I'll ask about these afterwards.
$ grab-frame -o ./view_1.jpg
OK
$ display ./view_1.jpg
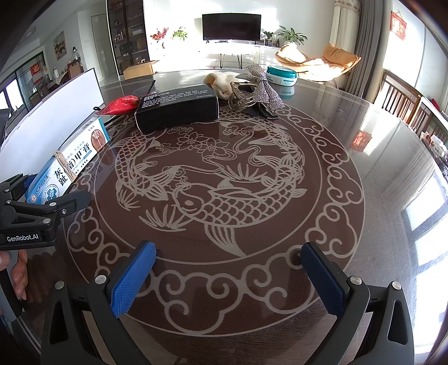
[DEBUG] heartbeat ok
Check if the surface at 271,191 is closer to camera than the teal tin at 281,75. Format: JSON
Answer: {"result": true}
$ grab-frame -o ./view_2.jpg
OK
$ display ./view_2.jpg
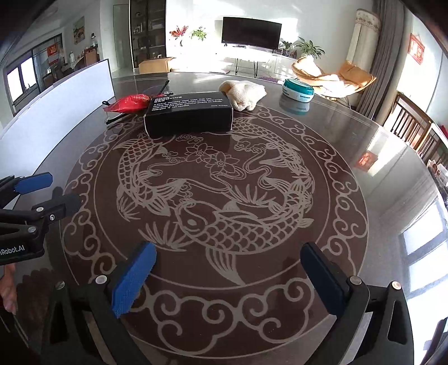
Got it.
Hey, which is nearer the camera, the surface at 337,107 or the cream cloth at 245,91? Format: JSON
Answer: {"result": "cream cloth at 245,91"}
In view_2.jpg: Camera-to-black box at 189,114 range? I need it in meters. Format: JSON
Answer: {"result_m": 0.175}
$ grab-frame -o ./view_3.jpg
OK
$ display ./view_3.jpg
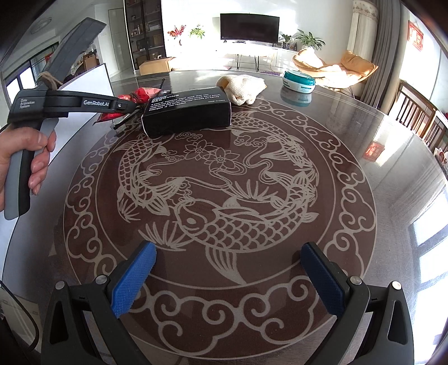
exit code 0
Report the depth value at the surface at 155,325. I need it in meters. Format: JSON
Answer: {"result_m": 0.080}
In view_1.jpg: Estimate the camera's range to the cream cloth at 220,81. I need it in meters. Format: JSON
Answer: {"result_m": 0.206}
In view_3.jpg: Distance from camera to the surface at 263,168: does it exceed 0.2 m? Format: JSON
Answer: {"result": false}
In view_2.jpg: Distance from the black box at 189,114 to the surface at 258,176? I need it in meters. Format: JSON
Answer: {"result_m": 0.102}
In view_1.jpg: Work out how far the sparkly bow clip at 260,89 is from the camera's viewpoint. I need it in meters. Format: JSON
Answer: {"result_m": 0.184}
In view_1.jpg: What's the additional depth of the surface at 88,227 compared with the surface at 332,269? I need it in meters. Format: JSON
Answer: {"result_m": 0.048}
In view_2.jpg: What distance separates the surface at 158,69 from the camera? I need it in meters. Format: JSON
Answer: {"result_m": 2.030}
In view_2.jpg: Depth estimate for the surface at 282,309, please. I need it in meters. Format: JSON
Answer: {"result_m": 0.092}
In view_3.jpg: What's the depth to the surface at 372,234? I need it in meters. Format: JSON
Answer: {"result_m": 0.114}
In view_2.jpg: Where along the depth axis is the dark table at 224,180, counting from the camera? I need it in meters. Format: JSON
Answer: {"result_m": 0.157}
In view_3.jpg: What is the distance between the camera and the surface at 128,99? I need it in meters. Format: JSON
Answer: {"result_m": 0.185}
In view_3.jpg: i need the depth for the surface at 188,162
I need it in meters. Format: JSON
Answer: {"result_m": 0.163}
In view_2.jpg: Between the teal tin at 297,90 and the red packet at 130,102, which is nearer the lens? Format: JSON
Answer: {"result": "red packet"}
